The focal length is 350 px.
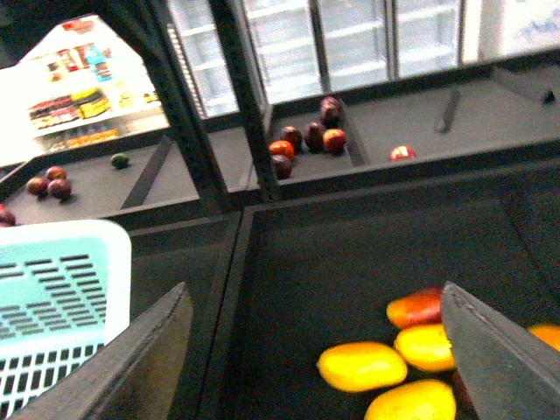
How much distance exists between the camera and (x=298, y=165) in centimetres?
109.9

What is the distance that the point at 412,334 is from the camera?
1.655 ft

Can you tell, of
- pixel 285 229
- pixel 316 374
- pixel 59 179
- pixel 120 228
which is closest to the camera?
pixel 120 228

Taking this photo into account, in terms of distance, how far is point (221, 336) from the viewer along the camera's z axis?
0.56 metres

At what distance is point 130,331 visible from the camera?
7.4 centimetres

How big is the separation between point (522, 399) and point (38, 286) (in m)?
0.41

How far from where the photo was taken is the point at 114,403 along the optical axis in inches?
2.45

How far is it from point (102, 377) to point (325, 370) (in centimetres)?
48.6

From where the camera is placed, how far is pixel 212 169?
839 mm

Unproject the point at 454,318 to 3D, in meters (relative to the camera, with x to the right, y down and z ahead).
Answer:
(0.044, 0.026, 0.088)

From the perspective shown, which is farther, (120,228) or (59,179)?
(59,179)

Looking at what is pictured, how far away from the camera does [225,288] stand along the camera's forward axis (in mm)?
658

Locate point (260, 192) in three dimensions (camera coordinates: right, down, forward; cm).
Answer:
(-5.1, -5.4, 88.6)

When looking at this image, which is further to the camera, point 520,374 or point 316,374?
point 316,374

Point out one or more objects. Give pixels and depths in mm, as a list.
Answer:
- small dark green round fruit [120,160]: 1463 mm

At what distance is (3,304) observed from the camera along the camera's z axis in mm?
358

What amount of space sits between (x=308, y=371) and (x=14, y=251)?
0.41 m

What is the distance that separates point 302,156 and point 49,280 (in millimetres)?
901
